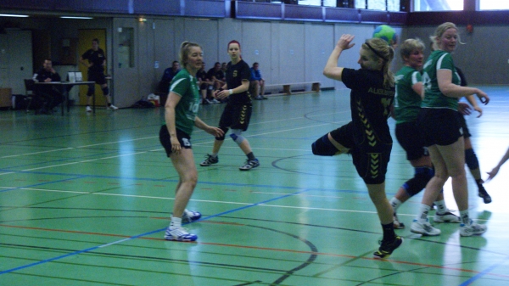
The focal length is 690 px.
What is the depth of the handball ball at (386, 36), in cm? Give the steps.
Opposite edges: (374, 29), (397, 40)
Physical size ≈ 24.3 cm
Size in pixels = √((397 − 374)² + (40 − 29)²) = 25 px
Distance from the camera = focal length × physical size / size in pixels = 690 × 24.3 / 25 = 670.7 cm
